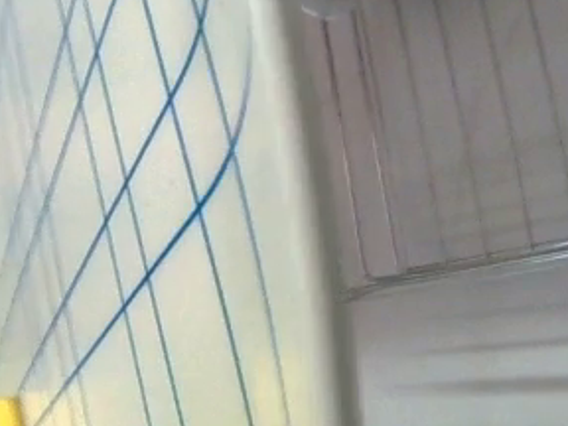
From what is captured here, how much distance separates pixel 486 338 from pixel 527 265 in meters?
0.061

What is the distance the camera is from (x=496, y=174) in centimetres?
48.3

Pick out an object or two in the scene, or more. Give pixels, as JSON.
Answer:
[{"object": "plate", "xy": [111, 150]}]

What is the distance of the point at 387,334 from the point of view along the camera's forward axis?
557mm

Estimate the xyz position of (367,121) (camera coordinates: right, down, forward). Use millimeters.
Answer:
(59, -66, 569)

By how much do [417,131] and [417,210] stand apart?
0.053m

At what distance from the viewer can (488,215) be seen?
1.605 feet

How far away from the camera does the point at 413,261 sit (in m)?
0.538

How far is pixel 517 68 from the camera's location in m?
0.463

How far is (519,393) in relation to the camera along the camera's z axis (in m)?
0.475

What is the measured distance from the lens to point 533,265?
45.5 cm

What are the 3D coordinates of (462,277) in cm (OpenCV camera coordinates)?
(11.2, 4.1, 50.6)

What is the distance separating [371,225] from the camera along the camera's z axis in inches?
22.35

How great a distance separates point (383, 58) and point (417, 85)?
3.9 cm
